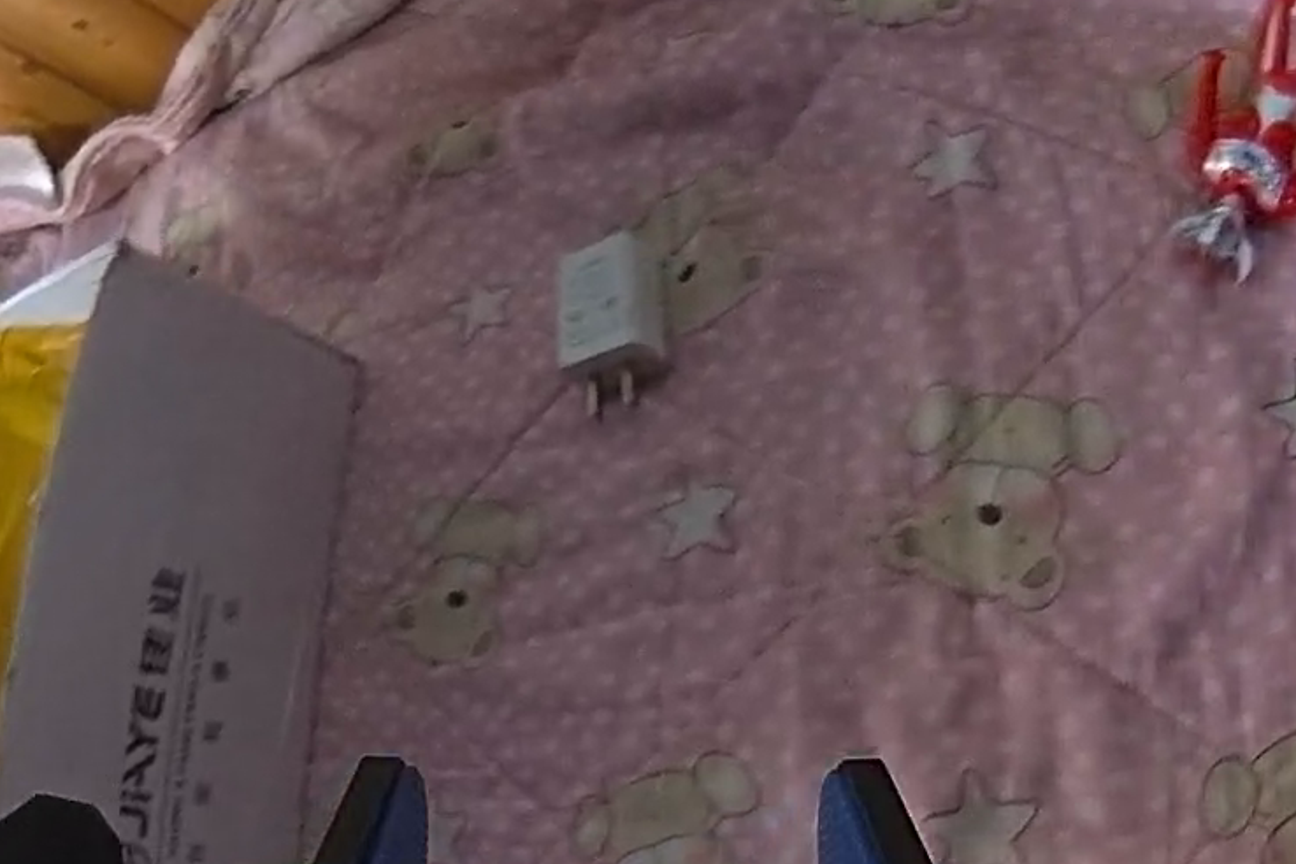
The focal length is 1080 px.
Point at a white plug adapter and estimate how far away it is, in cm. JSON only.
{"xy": [613, 318], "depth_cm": 32.9}
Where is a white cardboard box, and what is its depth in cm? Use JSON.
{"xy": [206, 608], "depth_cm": 34.8}
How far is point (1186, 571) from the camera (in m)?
0.232
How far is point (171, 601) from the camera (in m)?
0.336
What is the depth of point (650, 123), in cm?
35.9
